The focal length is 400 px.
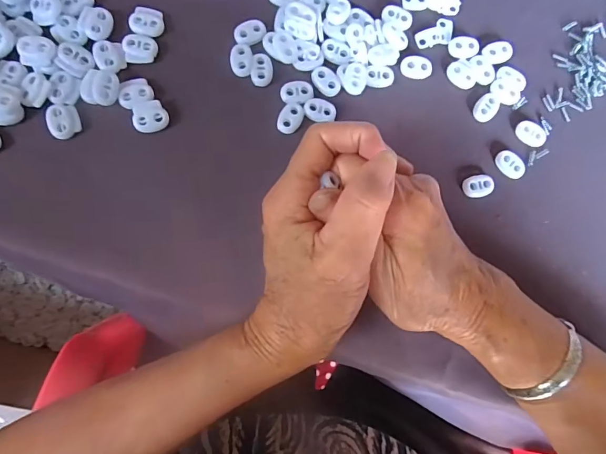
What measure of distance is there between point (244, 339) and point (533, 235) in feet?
0.724

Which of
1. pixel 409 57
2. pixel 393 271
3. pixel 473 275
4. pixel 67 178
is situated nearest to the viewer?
pixel 393 271

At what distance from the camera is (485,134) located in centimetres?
29.6

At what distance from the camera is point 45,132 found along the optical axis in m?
0.260

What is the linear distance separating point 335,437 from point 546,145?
264mm

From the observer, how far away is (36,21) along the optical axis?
26.4 centimetres

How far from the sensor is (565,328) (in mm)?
239

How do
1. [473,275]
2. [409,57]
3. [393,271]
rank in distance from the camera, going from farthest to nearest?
[409,57]
[473,275]
[393,271]

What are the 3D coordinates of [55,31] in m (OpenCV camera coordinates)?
(-0.161, -0.127, 0.263)

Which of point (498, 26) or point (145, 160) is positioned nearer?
point (145, 160)

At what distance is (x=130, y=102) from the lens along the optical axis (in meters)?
0.264

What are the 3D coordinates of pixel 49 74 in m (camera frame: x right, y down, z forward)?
(-0.163, -0.098, 0.260)

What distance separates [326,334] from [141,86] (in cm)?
20.0

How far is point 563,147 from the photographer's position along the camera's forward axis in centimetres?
29.9

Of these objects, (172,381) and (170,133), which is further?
(170,133)

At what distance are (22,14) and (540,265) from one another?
393mm

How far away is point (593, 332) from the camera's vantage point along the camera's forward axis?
293mm

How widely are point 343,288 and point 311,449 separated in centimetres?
16.2

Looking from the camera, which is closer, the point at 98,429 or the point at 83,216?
the point at 98,429

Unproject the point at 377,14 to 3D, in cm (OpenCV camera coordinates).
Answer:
(5.4, -15.4, 29.4)

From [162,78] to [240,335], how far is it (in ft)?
0.589

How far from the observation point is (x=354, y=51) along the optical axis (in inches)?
11.16

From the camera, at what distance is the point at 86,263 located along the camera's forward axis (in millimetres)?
259
